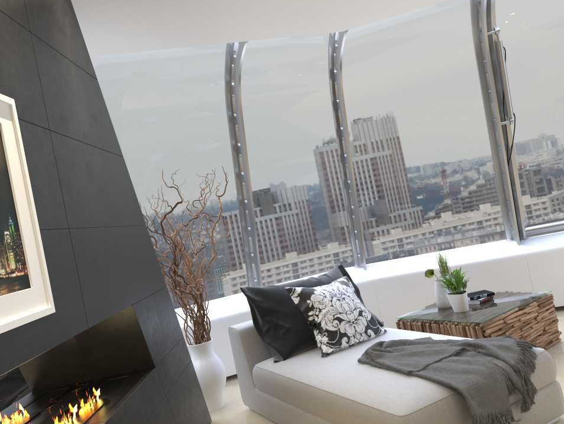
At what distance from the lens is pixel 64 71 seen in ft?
8.38

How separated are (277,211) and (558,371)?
120 inches

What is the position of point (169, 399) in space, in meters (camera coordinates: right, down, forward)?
(-0.68, 1.13, 3.17)

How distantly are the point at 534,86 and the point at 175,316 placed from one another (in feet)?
13.7

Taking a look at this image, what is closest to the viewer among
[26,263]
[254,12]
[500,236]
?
[26,263]

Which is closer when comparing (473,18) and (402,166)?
(473,18)

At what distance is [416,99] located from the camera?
5.56 meters

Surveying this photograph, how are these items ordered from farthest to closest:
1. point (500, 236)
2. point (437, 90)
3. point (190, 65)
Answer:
point (500, 236)
point (437, 90)
point (190, 65)

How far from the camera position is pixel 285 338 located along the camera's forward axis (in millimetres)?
3889

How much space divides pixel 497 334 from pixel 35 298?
129 inches

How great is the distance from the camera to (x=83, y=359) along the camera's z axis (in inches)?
117

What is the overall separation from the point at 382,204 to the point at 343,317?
2409 mm

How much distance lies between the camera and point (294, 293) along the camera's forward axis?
394cm

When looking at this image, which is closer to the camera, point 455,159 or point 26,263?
point 26,263

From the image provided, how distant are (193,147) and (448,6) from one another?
2.82 metres

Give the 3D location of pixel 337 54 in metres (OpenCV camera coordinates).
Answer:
(0.56, -1.57, 5.23)

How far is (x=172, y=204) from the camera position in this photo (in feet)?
17.4

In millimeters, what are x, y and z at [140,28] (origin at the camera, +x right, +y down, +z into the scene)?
(-953, -1232, 3512)

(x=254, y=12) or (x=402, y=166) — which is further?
(x=402, y=166)

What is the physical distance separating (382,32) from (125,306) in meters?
3.85

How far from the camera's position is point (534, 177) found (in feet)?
18.3

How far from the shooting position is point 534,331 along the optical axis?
4.18 metres

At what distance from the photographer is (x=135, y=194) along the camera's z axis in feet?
10.9
